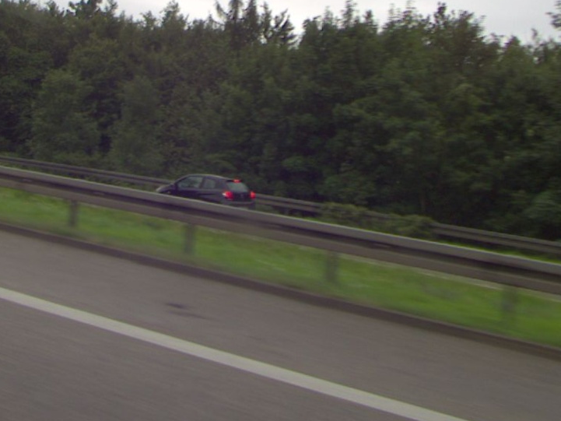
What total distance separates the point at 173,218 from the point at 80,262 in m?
1.69

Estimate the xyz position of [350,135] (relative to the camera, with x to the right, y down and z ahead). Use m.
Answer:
(2.95, -3.19, 34.27)

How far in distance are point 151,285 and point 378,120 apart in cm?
2529

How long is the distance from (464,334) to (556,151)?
2137 centimetres

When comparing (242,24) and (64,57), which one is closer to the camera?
(242,24)

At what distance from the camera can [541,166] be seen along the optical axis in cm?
3057

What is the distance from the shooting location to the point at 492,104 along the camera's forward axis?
31404mm

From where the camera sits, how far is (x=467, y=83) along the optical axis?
32.0 meters

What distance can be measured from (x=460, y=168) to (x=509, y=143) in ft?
22.6

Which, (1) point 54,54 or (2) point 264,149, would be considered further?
(1) point 54,54

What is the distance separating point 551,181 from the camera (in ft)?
99.7

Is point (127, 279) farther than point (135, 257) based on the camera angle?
No

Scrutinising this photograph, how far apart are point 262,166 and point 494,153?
413 inches

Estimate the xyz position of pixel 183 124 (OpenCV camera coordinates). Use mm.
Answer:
(-6030, -5058, 46876)

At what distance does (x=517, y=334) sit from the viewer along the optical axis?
27.3ft

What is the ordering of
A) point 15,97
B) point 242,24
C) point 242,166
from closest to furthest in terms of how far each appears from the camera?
1. point 242,166
2. point 242,24
3. point 15,97

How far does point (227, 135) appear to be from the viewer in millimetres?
39144

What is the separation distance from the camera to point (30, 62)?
60487mm

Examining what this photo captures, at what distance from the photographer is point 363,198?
32.6 m

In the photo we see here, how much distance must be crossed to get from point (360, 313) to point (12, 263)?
148 inches

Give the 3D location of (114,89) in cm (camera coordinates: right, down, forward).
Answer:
(-1248, -876, 5627)

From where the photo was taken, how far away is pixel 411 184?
33.9m

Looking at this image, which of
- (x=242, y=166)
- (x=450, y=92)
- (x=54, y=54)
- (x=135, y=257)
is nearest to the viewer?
(x=135, y=257)
